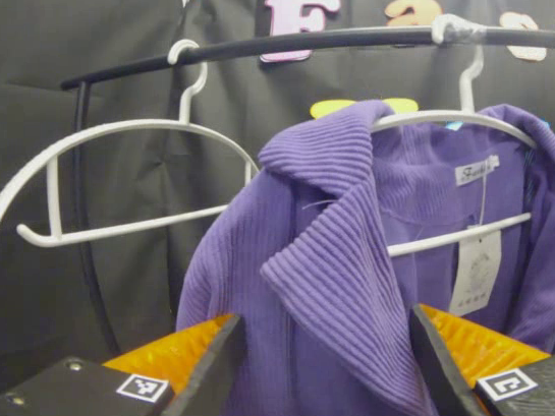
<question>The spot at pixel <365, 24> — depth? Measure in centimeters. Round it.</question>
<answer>Maybe 91 cm.</answer>
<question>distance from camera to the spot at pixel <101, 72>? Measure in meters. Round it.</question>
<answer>0.33 m from the camera.</answer>
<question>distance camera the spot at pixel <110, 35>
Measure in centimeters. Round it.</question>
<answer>About 77 cm.</answer>
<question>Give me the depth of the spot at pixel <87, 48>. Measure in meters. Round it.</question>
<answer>0.71 m or so.</answer>
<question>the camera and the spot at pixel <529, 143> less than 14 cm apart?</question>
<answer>no</answer>
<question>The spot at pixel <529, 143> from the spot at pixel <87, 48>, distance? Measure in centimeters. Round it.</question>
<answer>approx 103 cm</answer>
